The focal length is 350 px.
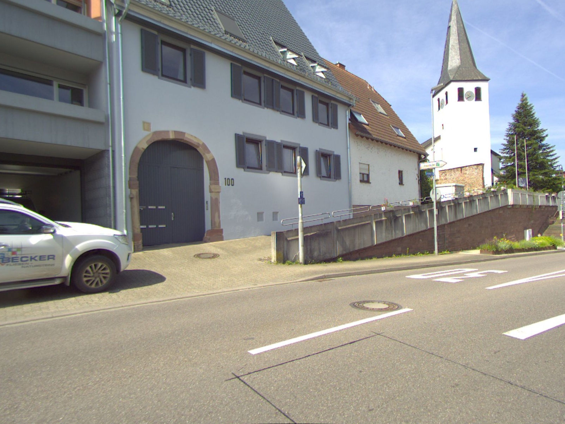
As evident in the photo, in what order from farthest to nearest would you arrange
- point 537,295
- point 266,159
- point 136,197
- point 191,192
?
1. point 266,159
2. point 191,192
3. point 136,197
4. point 537,295

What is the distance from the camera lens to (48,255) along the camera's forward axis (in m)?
6.58

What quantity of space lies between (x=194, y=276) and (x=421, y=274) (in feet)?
20.1

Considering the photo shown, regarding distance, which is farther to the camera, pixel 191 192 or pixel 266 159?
pixel 266 159

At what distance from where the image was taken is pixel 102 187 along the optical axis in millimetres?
11298

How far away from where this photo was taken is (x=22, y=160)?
1143cm

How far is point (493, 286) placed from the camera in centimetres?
744

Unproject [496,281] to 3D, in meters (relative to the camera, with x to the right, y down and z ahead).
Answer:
(5.14, 1.60, 8.14)

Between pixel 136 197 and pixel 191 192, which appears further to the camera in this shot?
pixel 191 192

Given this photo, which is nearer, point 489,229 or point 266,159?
point 266,159

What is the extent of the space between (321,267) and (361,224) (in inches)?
168

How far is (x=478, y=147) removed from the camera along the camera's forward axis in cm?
5282

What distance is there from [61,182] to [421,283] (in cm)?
1440

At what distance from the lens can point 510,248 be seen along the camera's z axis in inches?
787

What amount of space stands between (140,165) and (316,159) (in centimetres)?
909

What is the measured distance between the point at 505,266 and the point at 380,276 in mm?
5606

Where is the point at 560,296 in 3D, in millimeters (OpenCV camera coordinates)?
(5390, 1579, 6524)

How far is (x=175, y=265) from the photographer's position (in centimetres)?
978

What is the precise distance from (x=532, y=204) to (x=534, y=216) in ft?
5.73

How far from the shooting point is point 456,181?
37901mm

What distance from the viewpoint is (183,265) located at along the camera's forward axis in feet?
31.4

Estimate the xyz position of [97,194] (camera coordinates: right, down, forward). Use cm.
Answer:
(-607, -54, 1170)

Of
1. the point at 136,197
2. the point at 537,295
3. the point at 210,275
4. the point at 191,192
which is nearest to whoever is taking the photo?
the point at 537,295
